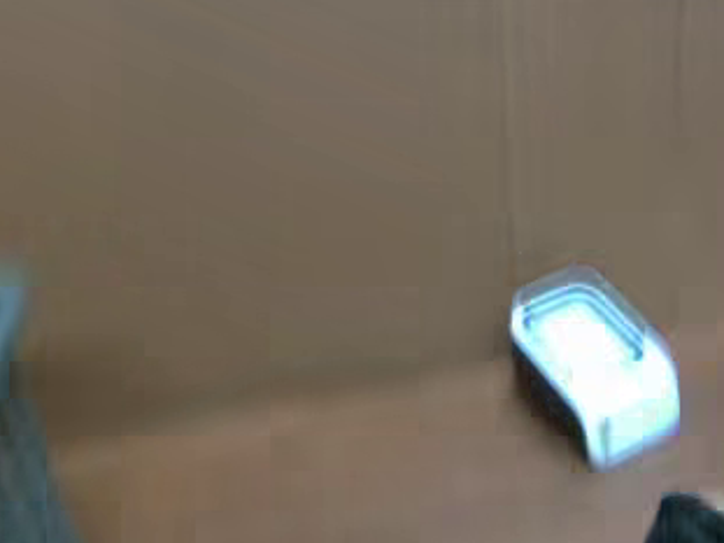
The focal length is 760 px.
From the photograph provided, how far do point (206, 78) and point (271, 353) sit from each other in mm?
276

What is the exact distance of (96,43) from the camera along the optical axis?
1.889 ft

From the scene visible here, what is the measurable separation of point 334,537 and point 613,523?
21.1 centimetres

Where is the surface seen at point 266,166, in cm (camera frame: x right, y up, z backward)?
(-8.3, 9.0, -64.2)

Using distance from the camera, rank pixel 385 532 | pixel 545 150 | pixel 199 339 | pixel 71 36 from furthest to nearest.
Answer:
pixel 199 339
pixel 545 150
pixel 385 532
pixel 71 36

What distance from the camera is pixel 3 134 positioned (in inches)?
23.80

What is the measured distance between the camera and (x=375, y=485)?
0.652 meters

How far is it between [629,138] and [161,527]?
0.520m

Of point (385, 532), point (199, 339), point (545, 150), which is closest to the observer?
point (385, 532)

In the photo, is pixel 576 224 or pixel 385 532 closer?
pixel 385 532

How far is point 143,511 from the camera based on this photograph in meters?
0.664

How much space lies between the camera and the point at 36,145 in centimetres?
61.2

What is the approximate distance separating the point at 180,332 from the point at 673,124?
0.474 metres

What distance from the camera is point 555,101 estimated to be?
64.0 cm

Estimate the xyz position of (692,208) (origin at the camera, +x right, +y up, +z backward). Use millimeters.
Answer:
(289, 56, -705)

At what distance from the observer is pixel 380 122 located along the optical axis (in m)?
0.632

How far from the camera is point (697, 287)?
74.8 cm

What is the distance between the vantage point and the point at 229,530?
63.3 centimetres

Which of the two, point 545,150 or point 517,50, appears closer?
point 517,50

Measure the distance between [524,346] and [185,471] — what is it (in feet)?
1.085

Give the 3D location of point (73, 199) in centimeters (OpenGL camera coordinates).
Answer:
(-25.4, 6.4, -63.9)

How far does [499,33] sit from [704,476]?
375 mm
